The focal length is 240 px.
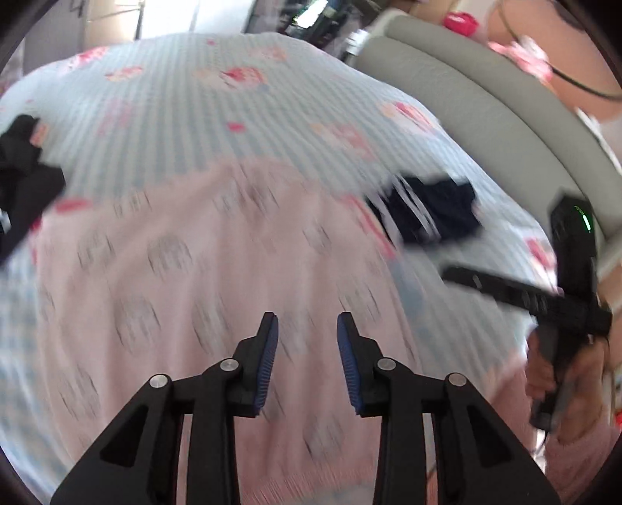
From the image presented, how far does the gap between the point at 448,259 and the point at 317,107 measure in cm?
43.9

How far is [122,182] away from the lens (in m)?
0.232

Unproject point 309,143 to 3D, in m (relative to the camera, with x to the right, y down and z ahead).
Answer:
(0.007, -0.201, 0.385)

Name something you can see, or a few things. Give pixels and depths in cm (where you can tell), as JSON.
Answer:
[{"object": "grey padded headboard", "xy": [486, 117], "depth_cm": 55.8}, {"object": "pink garment", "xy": [202, 280], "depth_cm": 19.7}, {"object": "pink fluffy sleeve", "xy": [575, 458]}, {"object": "blue checked bedspread", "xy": [163, 101], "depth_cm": 34.2}]

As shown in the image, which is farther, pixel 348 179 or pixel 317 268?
pixel 348 179

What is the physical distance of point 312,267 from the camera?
0.791 feet

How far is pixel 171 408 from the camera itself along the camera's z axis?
0.061m

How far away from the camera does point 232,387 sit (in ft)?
0.234

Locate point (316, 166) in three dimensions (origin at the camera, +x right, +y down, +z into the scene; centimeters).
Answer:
(1.7, -14.5, 35.2)

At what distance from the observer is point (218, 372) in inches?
2.91

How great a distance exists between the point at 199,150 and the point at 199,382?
33.4 centimetres

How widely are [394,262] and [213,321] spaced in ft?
0.732

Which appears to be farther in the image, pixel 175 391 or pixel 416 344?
pixel 416 344

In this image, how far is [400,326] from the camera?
0.757 feet

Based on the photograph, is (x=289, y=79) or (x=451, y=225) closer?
(x=451, y=225)

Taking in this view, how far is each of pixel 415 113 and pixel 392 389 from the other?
2.645 feet

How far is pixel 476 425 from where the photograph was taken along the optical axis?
1.90 inches

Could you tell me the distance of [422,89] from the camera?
728 millimetres
